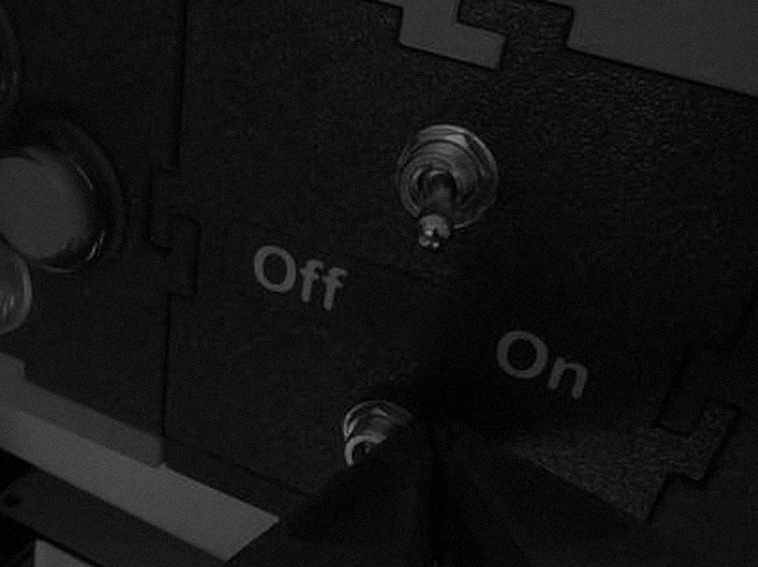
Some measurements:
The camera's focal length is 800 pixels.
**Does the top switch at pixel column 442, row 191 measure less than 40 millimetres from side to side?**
yep

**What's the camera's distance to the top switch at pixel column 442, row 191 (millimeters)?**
125

